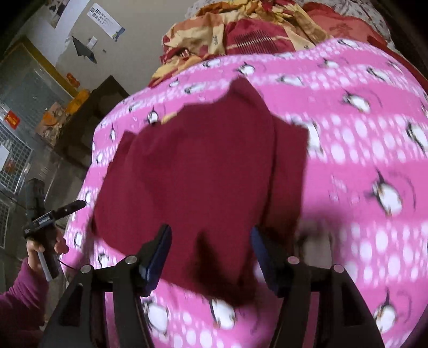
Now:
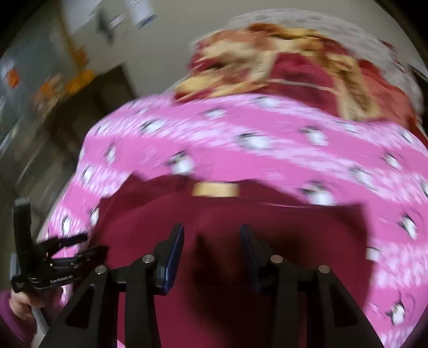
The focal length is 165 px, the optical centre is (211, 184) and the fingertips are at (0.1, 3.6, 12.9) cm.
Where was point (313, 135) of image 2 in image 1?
[245, 69]
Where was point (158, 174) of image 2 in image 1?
[141, 128]
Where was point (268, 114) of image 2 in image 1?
[211, 69]
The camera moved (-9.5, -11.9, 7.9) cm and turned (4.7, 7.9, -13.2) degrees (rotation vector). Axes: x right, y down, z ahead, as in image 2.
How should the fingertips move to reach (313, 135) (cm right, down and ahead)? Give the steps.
Match in image 1: (245, 69)
Lens distortion: too large to triangulate
Estimated depth ≈ 24.0 cm
Right of the camera ≈ 18.0 cm
Down from the camera ≈ -8.6 cm
Offset = (right, down, depth) - fingertips = (18.0, -8.6, 24.0) - (0.1, 3.6, 12.9) = (17.9, -12.2, 11.1) cm
Between the fingers? no
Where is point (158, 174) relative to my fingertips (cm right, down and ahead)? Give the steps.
Match in image 1: (141, 128)
Lens distortion: too large to triangulate
Estimated depth ≈ 25.0 cm
Right of the camera ≈ -8.3 cm
Down from the camera ≈ -1.5 cm
Offset = (right, down, depth) - fingertips = (-8.3, -1.5, 25.0) - (0.1, 3.6, 12.9) = (-8.4, -5.1, 12.1) cm
Between the fingers? no
